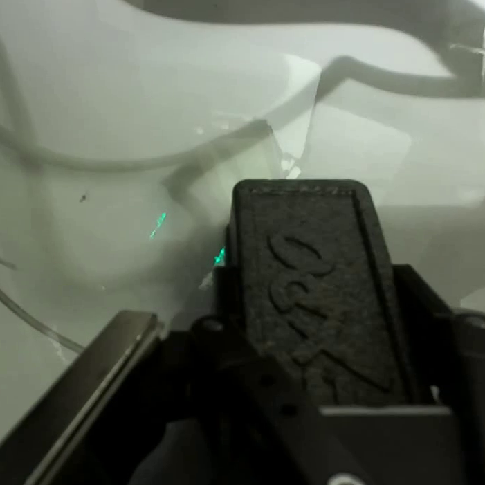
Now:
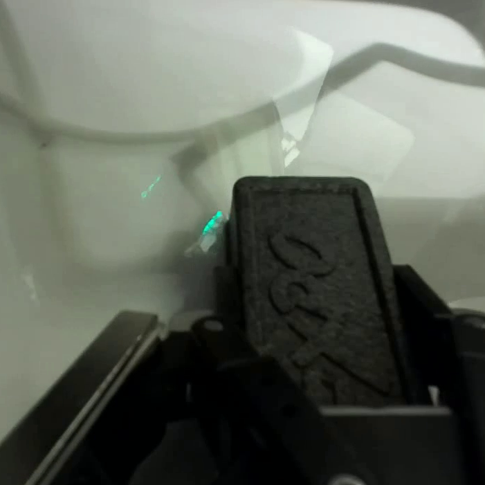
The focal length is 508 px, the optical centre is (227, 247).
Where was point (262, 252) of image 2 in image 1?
moved
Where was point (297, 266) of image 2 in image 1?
moved
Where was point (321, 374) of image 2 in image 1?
moved
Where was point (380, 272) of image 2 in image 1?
on the gripper
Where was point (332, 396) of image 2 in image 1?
moved
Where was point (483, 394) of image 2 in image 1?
on the gripper
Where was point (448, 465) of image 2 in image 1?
on the gripper
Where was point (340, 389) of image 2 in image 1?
moved
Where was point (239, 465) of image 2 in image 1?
on the gripper
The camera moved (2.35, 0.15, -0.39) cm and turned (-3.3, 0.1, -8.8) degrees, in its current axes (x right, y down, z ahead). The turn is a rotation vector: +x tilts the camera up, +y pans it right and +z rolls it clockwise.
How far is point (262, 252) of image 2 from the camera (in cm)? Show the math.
Same point in image 1: it moved, so can't triangulate
Depth ≈ 15.8 cm
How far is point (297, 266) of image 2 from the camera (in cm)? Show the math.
Same point in image 1: it moved, so can't triangulate
Depth ≈ 15.6 cm
